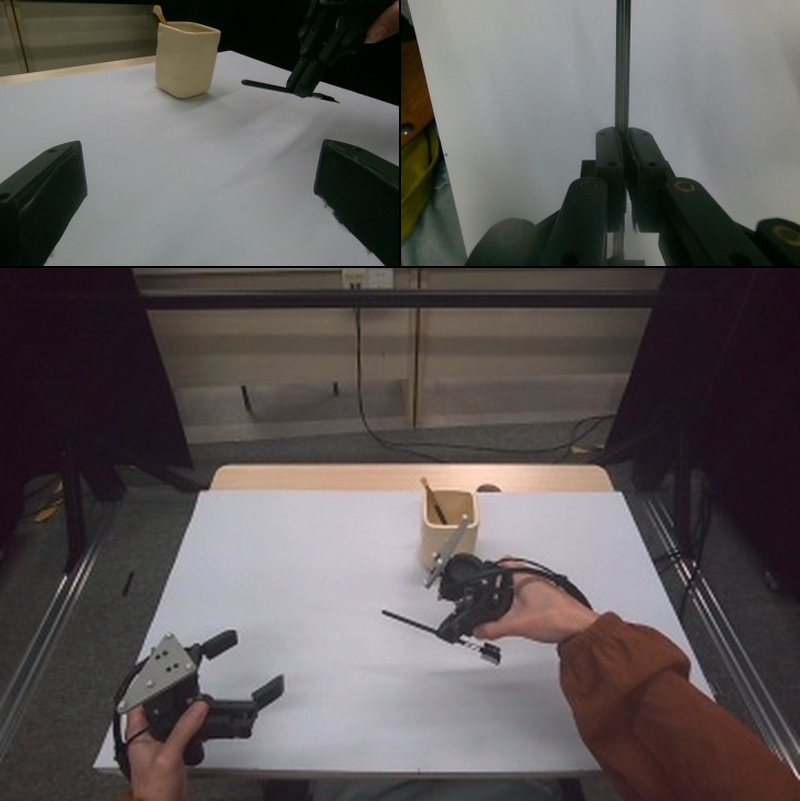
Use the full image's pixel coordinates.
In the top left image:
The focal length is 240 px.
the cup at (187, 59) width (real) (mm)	96
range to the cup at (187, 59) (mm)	367
